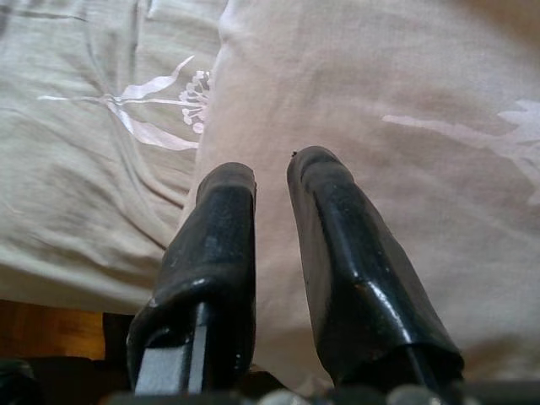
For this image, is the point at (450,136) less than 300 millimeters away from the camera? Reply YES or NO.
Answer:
YES
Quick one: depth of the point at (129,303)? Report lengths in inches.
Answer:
11.1 inches
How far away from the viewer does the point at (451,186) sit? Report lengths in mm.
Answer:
141 millimeters
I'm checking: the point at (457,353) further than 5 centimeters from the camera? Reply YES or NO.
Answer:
YES
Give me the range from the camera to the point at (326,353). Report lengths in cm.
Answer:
7.0 centimeters
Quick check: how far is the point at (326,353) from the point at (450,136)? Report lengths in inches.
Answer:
4.4 inches
